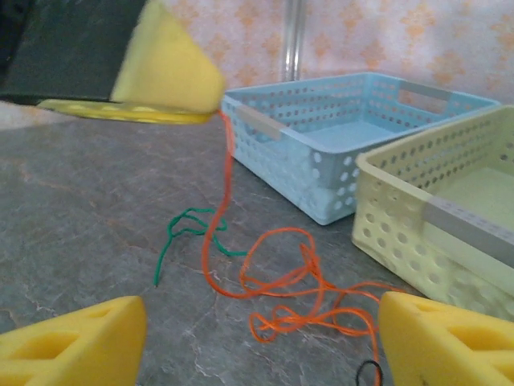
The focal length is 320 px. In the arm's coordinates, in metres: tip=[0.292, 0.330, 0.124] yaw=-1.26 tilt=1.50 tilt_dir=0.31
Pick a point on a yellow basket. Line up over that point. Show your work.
Yellow basket: at (434, 216)
Spot straight below the gripper: below the image
Offset right in the image: about 0.106 m
Offset up in the image: about 0.091 m
Image right, in the arm's axes = (cos(yaw), sin(yaw)) = (cos(-1.26), sin(-1.26)) = (0.306, -0.952)
Image up, in the arm's axes = (-sin(yaw), cos(yaw)) = (0.952, 0.306)
Move = offset right * image right + offset up * image up = 0.106 * (0.306, -0.952) + 0.091 * (0.952, 0.306) = (0.119, -0.073) m
Target = tip + move = (0.292, 0.330) + (0.119, -0.073) = (0.411, 0.257) m
Distance to move = sqrt(0.119^2 + (-0.073)^2) = 0.140 m
Already lined up (within 0.02 m)? 0.140 >= 0.02, so no
